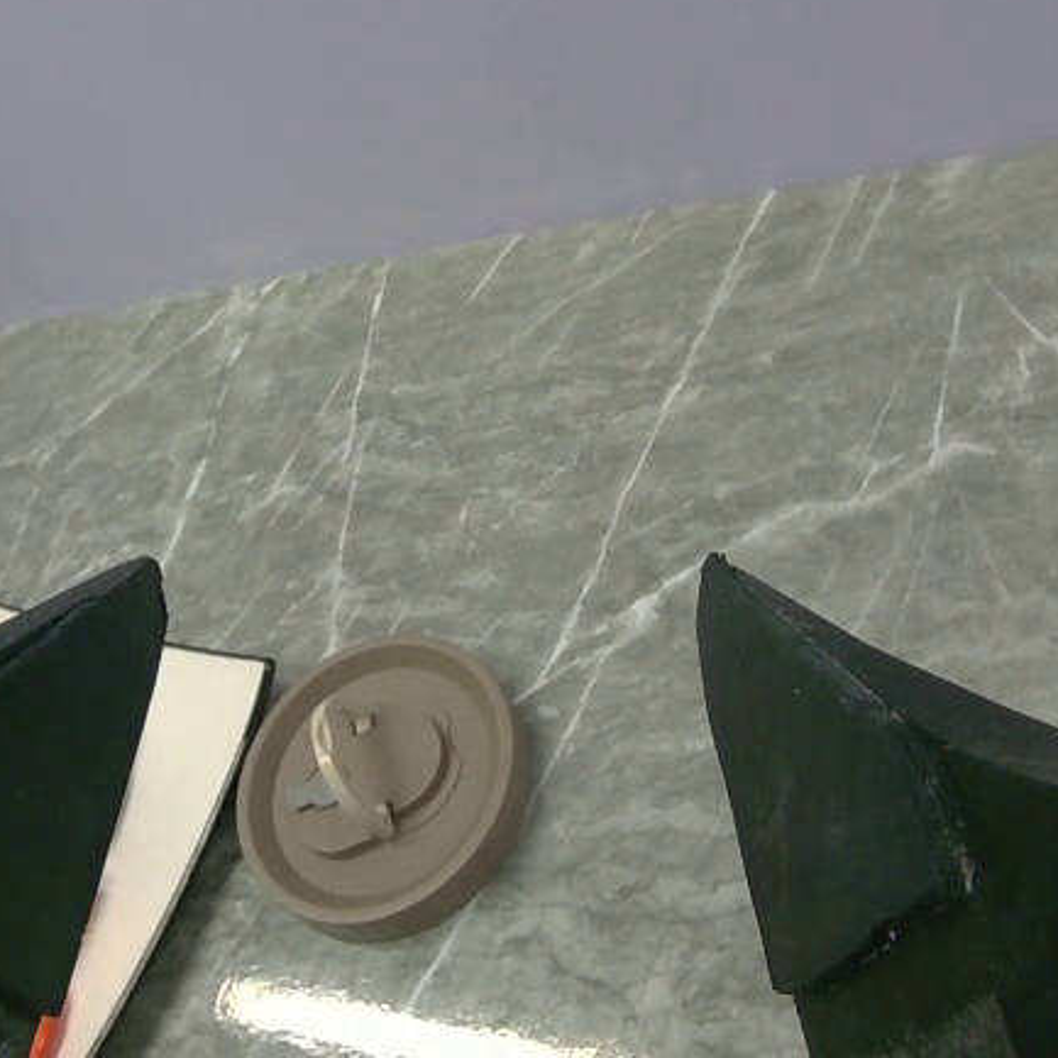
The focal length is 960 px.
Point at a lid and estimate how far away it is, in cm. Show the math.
Pixel: (382, 788)
Edges: (277, 897), (495, 680)
Size in the image = sqrt((495 - 277)^2 + (897 - 680)^2) = 308 px
Real size: about 11.1 cm
Depth = focal length * real size / size in the image = 960 * 11.1 / 308 = 34.6 cm
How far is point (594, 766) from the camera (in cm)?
35.0
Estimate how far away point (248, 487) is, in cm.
53.0
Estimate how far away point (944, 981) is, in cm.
7.3
